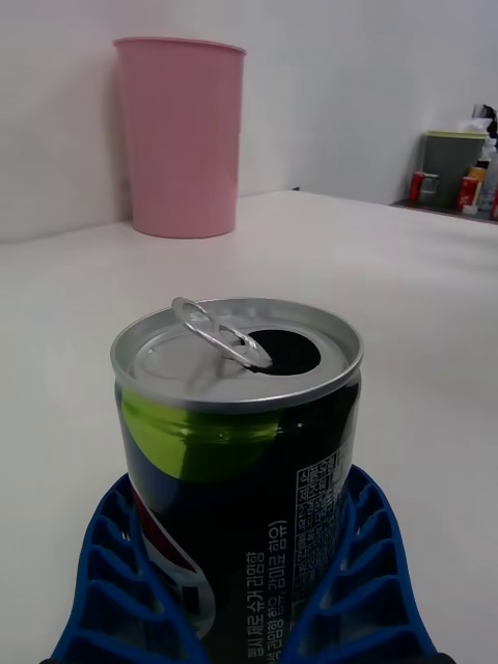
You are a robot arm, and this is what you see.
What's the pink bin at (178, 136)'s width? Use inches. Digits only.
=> 5.9
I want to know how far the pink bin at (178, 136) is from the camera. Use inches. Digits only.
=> 19.5
